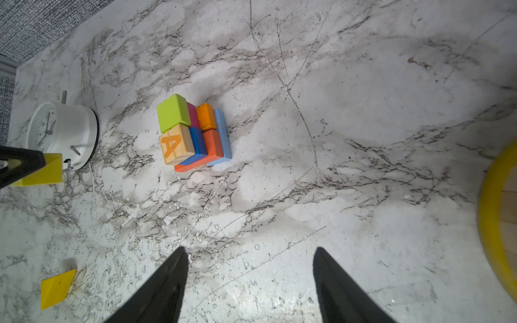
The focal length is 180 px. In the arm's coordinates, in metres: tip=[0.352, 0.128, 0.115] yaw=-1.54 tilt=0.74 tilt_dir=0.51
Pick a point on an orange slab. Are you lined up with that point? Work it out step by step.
Orange slab: pixel (205, 110)
Where the gripper would land, going straight down: (287, 224)
Offset right in the picture ≈ -0.082 m
Offset up in the picture ≈ 0.118 m
Picture right, in the arm's axes = (cos(yaw), sin(yaw)) = (cos(-1.54), sin(-1.54)) = (0.031, -1.000)
Picture up, in the arm's axes = (-sin(yaw), cos(yaw)) = (1.000, 0.031)
Move = offset right · picture right + offset up · picture up = -0.082 · (0.031, -1.000) + 0.118 · (1.000, 0.031) = (0.115, 0.086) m
New position = tip + move = (0.352, 0.128) + (0.115, 0.086) = (0.467, 0.214) m
Length of the move = √(0.115² + 0.086²) = 0.144 m
Lined up (within 0.02 m)? 0.144 ≥ 0.02, so no
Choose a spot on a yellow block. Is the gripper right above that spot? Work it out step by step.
Yellow block: pixel (56, 285)
Where the gripper would land, going straight down: (287, 224)
Offset right in the picture ≈ -0.371 m
Offset up in the picture ≈ -0.108 m
Picture right, in the arm's axes = (cos(yaw), sin(yaw)) = (cos(-1.54), sin(-1.54)) = (0.031, -1.000)
Picture up, in the arm's axes = (-sin(yaw), cos(yaw)) = (1.000, 0.031)
Move = offset right · picture right + offset up · picture up = -0.371 · (0.031, -1.000) + (-0.108) · (1.000, 0.031) = (-0.120, 0.368) m
New position = tip + move = (0.352, 0.128) + (-0.120, 0.368) = (0.232, 0.496) m
Length of the move = √((-0.120)² + 0.368²) = 0.387 m
Lined up (within 0.02 m)? 0.387 ≥ 0.02, so no
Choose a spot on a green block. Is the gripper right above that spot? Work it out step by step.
Green block: pixel (173, 109)
Where the gripper would land, going straight down: (287, 224)
Offset right in the picture ≈ -0.100 m
Offset up in the picture ≈ 0.109 m
Picture right, in the arm's axes = (cos(yaw), sin(yaw)) = (cos(-1.54), sin(-1.54)) = (0.031, -1.000)
Picture up, in the arm's axes = (-sin(yaw), cos(yaw)) = (1.000, 0.031)
Move = offset right · picture right + offset up · picture up = -0.100 · (0.031, -1.000) + 0.109 · (1.000, 0.031) = (0.106, 0.103) m
New position = tip + move = (0.352, 0.128) + (0.106, 0.103) = (0.458, 0.231) m
Length of the move = √(0.106² + 0.103²) = 0.148 m
Lined up (within 0.02 m)? 0.148 ≥ 0.02, so no
